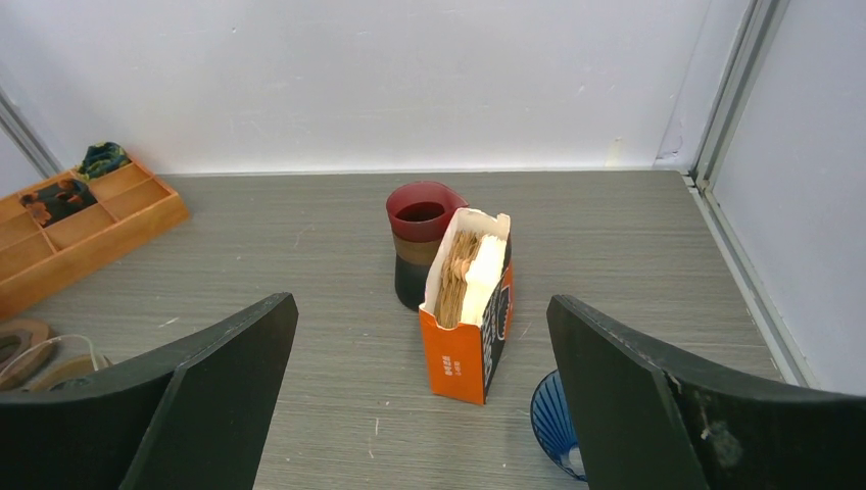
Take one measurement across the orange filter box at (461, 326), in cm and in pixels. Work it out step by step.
Physical size ≈ 17.7 cm
Opposite edges: (444, 396), (490, 217)
Apparent size = √((490 − 444)² + (396 − 217)²) = 185 px
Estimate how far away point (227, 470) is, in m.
0.101
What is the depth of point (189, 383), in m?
0.085
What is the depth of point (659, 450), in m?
0.081
